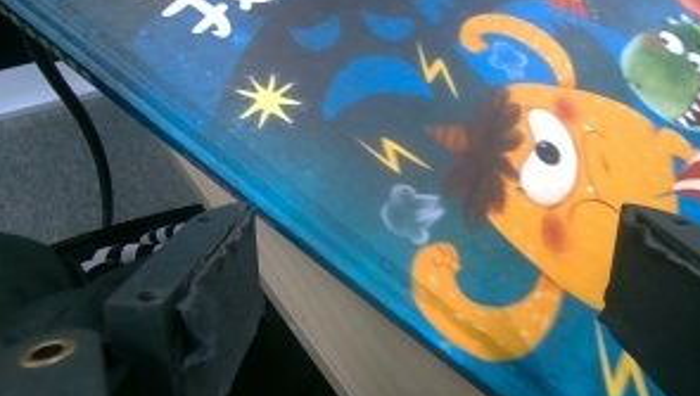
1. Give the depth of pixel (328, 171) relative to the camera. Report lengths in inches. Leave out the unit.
5.0
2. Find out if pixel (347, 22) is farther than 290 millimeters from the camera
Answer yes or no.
no
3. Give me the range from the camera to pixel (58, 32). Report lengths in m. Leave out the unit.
0.130
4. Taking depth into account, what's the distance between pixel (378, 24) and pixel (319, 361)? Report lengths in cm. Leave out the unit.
11.2
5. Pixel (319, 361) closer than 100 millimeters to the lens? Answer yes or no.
no
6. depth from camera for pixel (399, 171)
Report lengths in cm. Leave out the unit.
13.3
